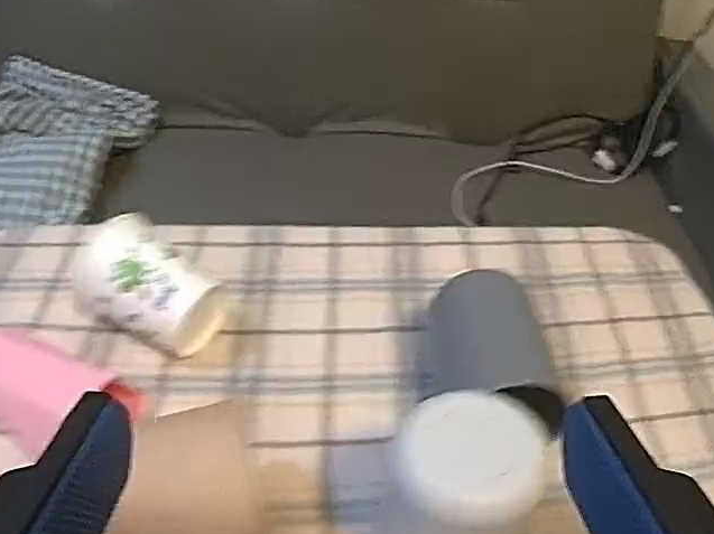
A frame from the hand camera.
> Does the pink cup at (18, 377) need to move down or up in the image so that it reaches the white cup at (130, 277)?
Up
> Toward which side of the image, left or right, must the white cup at (130, 277) move to be horizontally centred?
Right
> quick one: does the white cup at (130, 277) move right or left to get to the pink cup at (18, 377)?
Left
